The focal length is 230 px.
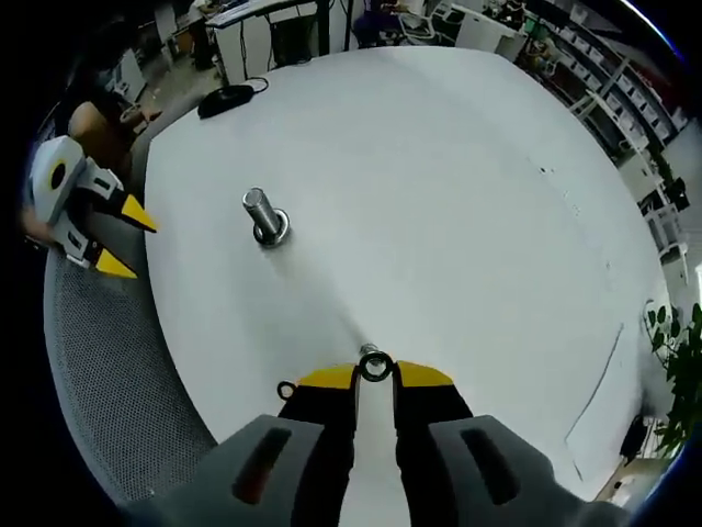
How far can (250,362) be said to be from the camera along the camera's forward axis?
0.590 ft

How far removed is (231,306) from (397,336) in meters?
0.159

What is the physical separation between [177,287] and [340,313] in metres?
0.188

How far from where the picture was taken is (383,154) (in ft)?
0.866

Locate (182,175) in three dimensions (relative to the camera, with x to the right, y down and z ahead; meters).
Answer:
(-0.263, -0.125, 0.240)

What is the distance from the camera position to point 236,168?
0.245m

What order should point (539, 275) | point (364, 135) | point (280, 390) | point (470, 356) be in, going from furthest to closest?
point (364, 135), point (539, 275), point (470, 356), point (280, 390)

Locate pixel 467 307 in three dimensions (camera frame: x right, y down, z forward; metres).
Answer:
(0.102, 0.046, 0.212)

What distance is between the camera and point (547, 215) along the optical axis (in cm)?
26.4

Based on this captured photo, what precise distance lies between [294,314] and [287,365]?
47 millimetres

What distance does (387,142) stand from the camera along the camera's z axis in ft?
0.893

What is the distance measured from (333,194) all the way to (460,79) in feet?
1.452

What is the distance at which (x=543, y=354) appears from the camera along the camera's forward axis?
200 mm

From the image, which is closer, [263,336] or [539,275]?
[263,336]

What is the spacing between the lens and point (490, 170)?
275 mm

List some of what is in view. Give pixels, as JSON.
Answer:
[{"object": "thin metal ring washer", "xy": [376, 368]}]

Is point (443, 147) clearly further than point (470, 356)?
Yes

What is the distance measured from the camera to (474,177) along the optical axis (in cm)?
26.6
